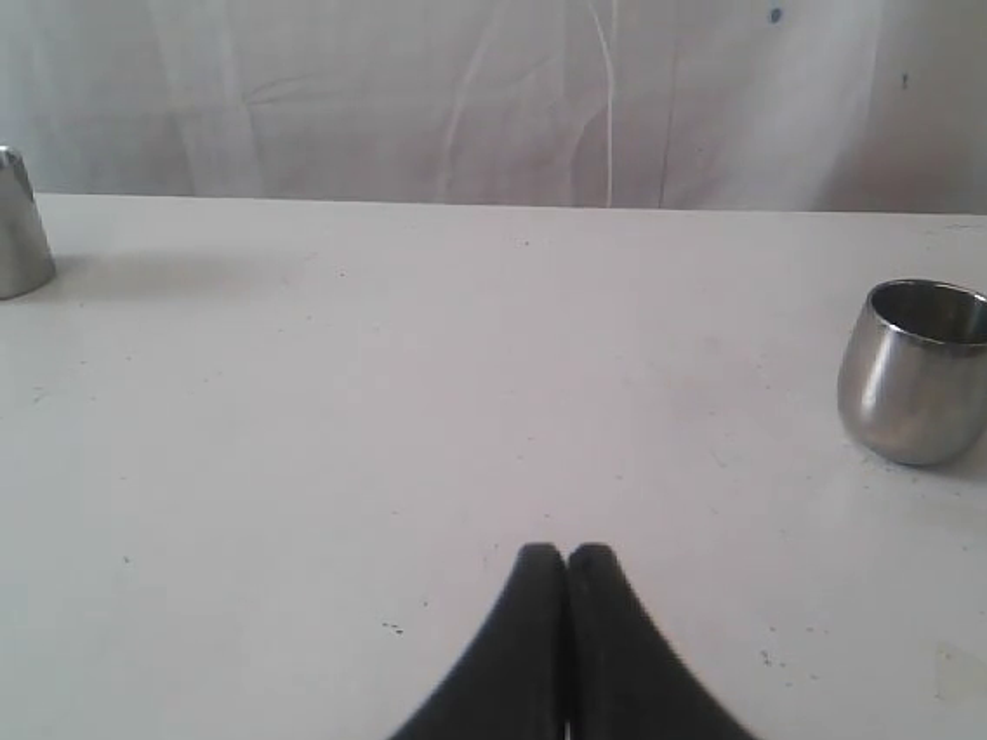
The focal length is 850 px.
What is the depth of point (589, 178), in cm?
78.3
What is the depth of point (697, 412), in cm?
46.6
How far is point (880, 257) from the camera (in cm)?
66.2
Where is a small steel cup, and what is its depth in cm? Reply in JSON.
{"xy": [927, 369], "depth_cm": 39.6}
